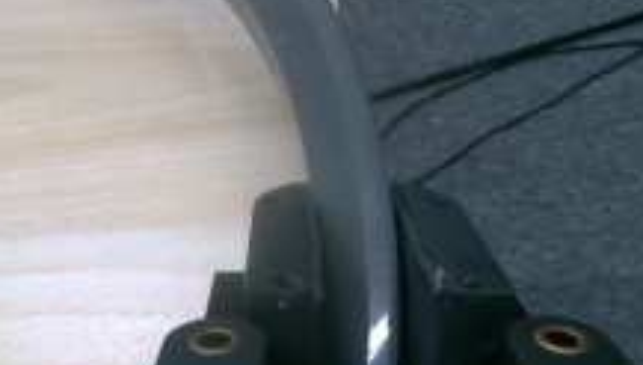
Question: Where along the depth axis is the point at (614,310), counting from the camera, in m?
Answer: approx. 0.770 m

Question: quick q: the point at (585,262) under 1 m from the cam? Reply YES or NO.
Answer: YES

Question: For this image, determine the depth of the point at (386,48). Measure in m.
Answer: approx. 0.934 m

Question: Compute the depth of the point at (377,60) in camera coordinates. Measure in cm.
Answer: approx. 92.8 cm

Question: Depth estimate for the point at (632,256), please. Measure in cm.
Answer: approx. 79.1 cm

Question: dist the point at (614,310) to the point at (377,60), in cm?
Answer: approx. 44.6 cm

